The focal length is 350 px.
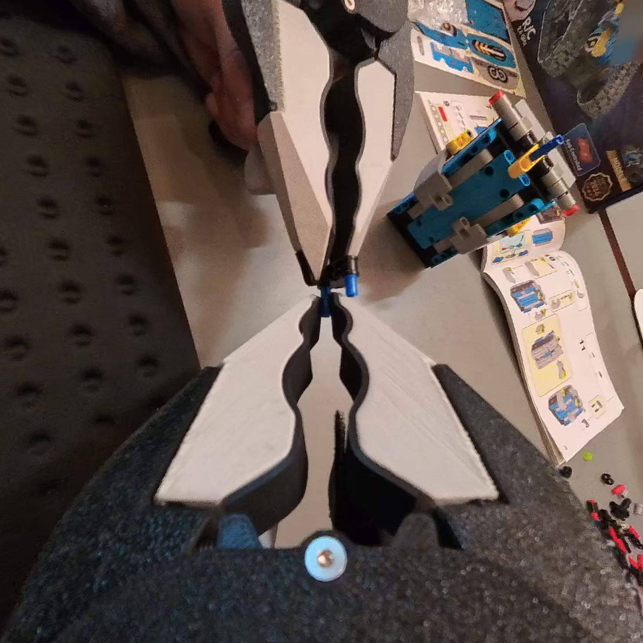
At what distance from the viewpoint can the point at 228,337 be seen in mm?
216

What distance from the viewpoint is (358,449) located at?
0.071 meters

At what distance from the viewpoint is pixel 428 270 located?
0.297 m

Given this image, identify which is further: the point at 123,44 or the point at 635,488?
the point at 635,488

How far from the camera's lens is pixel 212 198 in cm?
23.2

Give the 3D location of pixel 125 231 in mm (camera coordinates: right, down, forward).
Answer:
(-101, -46, 187)

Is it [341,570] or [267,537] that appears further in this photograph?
[267,537]

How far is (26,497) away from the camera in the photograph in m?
0.147

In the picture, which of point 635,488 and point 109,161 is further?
point 635,488

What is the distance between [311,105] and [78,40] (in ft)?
0.511

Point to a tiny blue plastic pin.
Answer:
[324, 306]

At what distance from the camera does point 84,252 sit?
0.580ft

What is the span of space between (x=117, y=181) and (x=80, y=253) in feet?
0.147

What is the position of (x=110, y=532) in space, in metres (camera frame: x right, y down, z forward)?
(-0.035, 0.035, 0.058)

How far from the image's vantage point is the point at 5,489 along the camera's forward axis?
14.5 centimetres

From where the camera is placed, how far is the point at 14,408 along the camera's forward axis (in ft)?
0.499

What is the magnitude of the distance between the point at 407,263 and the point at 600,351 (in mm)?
251

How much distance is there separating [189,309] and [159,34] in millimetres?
161
